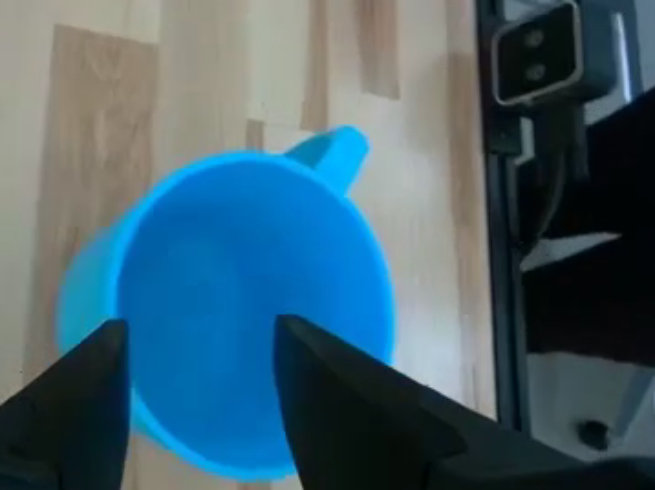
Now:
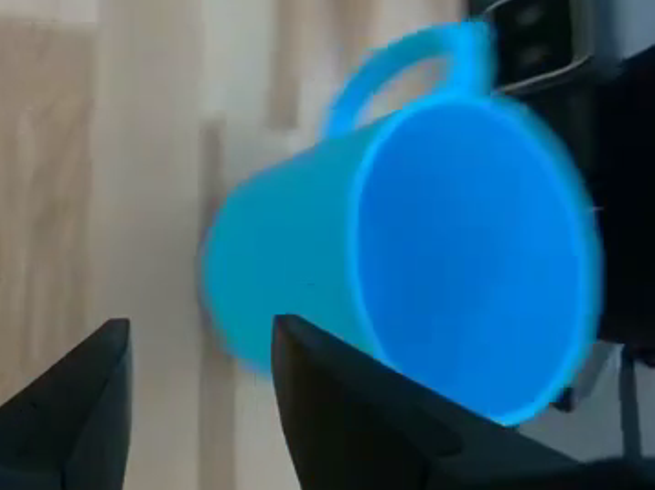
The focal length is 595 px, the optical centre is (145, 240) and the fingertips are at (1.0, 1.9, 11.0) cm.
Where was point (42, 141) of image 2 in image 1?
[114, 135]
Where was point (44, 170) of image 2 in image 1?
[115, 159]
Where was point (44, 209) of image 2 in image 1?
[113, 190]
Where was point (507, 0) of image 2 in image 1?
[514, 26]
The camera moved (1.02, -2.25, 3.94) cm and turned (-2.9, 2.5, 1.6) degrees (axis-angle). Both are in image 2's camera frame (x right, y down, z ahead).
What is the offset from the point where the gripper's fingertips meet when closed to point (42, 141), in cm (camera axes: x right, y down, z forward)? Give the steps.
In image 1: (114, 135)
Lens distortion: small
With the camera's turn undone = (114, 135) rotated by (2.9, -2.5, -1.6) degrees = (84, 105)
Parallax in x = 84 − 42 = 42 px
Pixels from centre = 84 − 145 = -61 px
Depth = (focal length × move right − pixels from centre × move ahead) / parallax = (595 × 1.02 − (-61) × 3.94) / 42 = (606.9 − (-240.34)) / 42 = 847.24 / 42 = 20.2 cm
Right of the camera = (x − centre x) × depth / focal length = (42 − 145) × 20.2 / 595 = -3.5 cm
Down from the camera = (y − centre y) × depth / focal length = (141 − 240) × 20.2 / 595 = -3.4 cm
Offset = (right, down, depth) − fingertips = (-3.5, -3.4, 20.2) − (1.0, 1.9, 11.0) = (-4.5, -5.3, 9.2) cm
Between the fingers? no
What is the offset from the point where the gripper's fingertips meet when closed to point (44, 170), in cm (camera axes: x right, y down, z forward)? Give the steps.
In image 1: (115, 159)
Lens distortion: small
With the camera's turn undone = (115, 159) rotated by (2.9, -2.5, -1.6) degrees = (86, 129)
Parallax in x = 86 − 44 = 42 px
Pixels from centre = 86 − 145 = -59 px
Depth = (focal length × move right − pixels from centre × move ahead) / parallax = (595 × 1.02 − (-59) × 3.94) / 42 = (606.9 − (-232.46)) / 42 = 839.36 / 42 = 20.0 cm
Right of the camera = (x − centre x) × depth / focal length = (44 − 145) × 20.0 / 595 = -3.4 cm
Down from the camera = (y − centre y) × depth / focal length = (170 − 240) × 20.0 / 595 = -2.4 cm
Offset = (right, down, depth) − fingertips = (-3.4, -2.4, 20.0) − (1.0, 1.9, 11.0) = (-4.4, -4.3, 9.0) cm
Between the fingers? no
